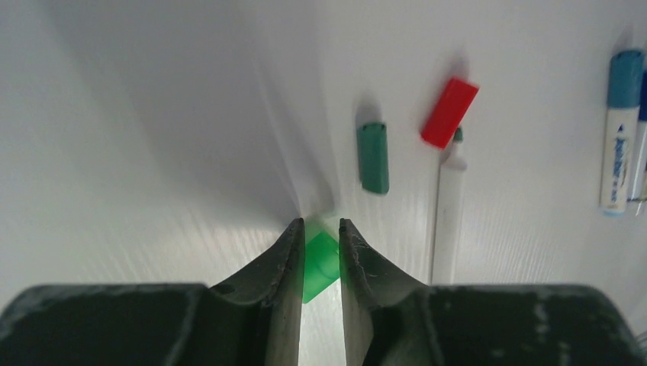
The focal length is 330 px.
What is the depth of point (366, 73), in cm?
12.8
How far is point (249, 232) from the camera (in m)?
0.14
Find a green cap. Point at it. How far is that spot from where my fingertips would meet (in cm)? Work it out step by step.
Where the fingertips would meet: at (321, 223), depth ≈ 14.9 cm
Green cap: at (374, 158), depth ≈ 14.0 cm
Forward = object depth - fingertip depth = 14.0 - 14.9 = -0.9 cm
Right of the fingertips ≈ 2.2 cm
Down from the fingertips ≈ -2.9 cm
Straight-line distance = √(forward² + right² + down²) = √((-0.9)² + 2.2² + (-2.9)²) = 3.7 cm
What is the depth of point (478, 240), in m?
0.20
